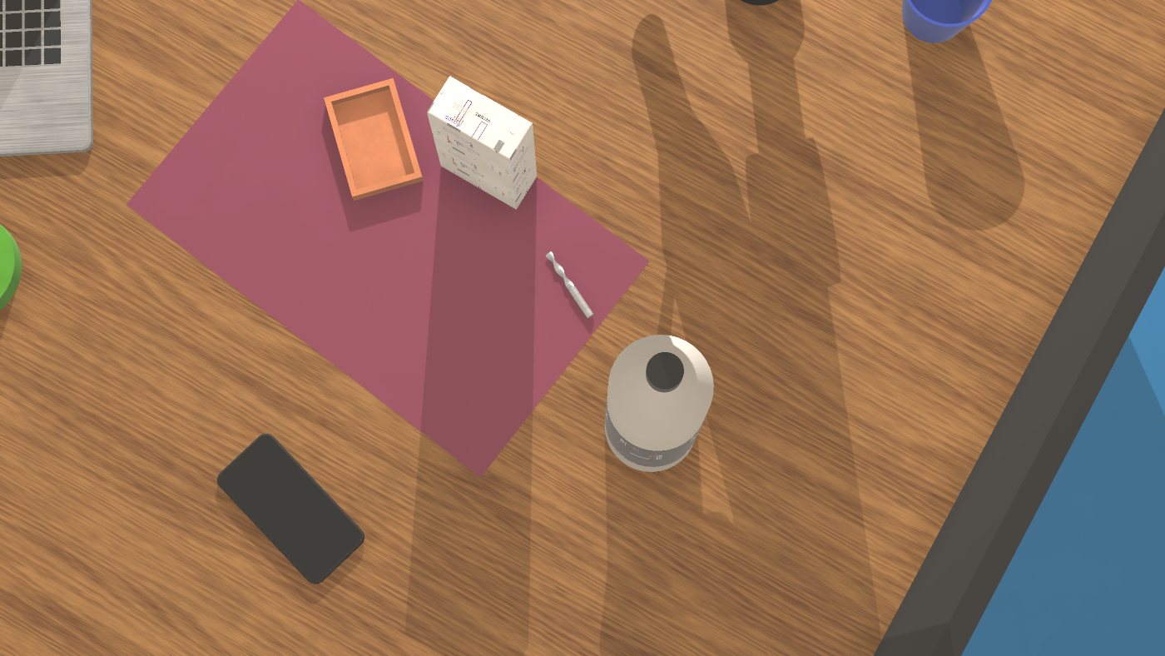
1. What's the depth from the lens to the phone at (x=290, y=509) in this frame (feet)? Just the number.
5.9
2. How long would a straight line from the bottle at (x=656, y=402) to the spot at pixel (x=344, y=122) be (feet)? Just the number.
1.7
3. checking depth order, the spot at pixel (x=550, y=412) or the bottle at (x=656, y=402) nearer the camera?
bottle at (x=656, y=402)
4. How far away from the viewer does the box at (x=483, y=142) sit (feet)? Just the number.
5.5
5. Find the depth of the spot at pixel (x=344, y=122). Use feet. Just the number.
6.1
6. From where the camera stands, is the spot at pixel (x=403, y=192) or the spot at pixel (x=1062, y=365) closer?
spot at pixel (x=1062, y=365)
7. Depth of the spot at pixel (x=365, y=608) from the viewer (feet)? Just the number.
5.9
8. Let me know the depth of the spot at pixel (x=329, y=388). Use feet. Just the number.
6.0
